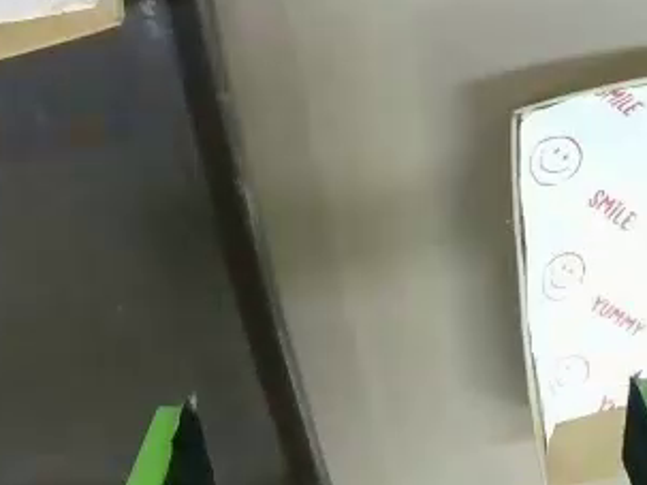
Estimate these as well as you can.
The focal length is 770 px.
How far off is the point at x=594, y=475 from the point at x=300, y=103?
(A) 8.8 centimetres
(B) 17.0 centimetres
Answer:
(B)
Is the camera closer to the point at x=7, y=372 than to the point at x=154, y=20?
(A) No
(B) Yes
Answer:
(A)
Measure the point at x=272, y=146 to the point at x=1, y=37, straight line.
(A) 9.2 centimetres
(B) 16.7 centimetres
(C) 5.1 centimetres
(D) 2.8 centimetres
Answer:
(A)
dist the point at x=528, y=63 to the point at x=154, y=20?
(A) 8.2 centimetres
(B) 17.2 centimetres
(C) 11.8 centimetres
Answer:
(C)
Find the depth of the point at x=528, y=63.
(A) 47.1 centimetres
(B) 11.9 centimetres
(C) 23.7 centimetres
(D) 93.9 centimetres
Answer:
(C)
